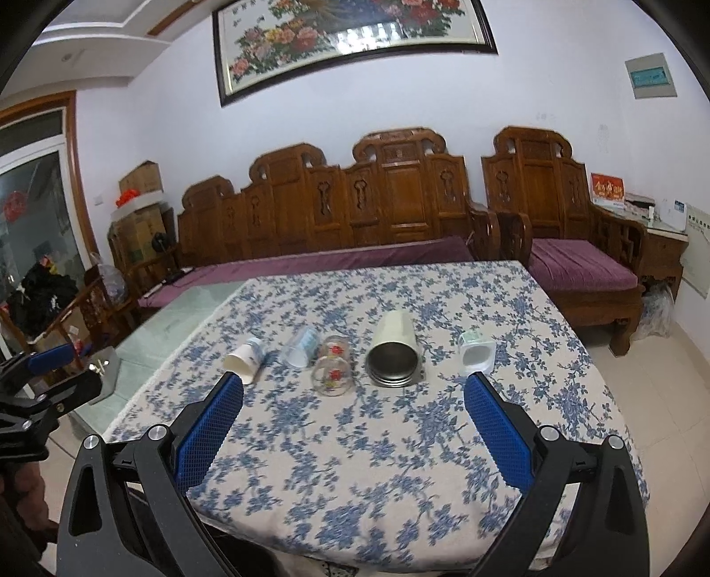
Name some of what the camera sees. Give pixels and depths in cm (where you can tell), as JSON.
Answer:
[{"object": "white paper cup", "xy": [243, 361], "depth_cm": 47.3}, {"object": "armchair", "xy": [577, 248], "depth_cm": 102.9}, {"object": "cream steel tumbler", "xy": [394, 353], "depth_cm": 45.2}, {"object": "small green-white cup", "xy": [475, 355], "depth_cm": 42.1}, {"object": "clear plastic cup", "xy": [301, 348]}]

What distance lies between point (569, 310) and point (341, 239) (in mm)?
1242

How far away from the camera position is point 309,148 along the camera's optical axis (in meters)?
1.446

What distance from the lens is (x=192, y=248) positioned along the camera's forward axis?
1.861 m

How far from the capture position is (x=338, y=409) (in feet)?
1.354

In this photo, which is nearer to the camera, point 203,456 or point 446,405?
point 203,456

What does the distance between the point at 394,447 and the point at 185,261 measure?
2.183 meters

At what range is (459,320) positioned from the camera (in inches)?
22.40

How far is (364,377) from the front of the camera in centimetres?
47.1

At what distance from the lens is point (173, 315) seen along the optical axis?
0.869 meters

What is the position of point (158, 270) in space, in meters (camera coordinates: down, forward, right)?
(-0.222, 1.678, -1.481)

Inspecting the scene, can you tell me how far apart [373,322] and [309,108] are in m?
1.451

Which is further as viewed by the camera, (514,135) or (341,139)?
(341,139)

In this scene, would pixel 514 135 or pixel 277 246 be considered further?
pixel 277 246

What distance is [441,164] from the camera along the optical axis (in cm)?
130.9

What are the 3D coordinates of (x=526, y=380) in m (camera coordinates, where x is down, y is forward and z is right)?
(0.135, 0.378, 0.289)

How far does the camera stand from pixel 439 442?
1.067 feet

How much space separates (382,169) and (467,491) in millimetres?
1498
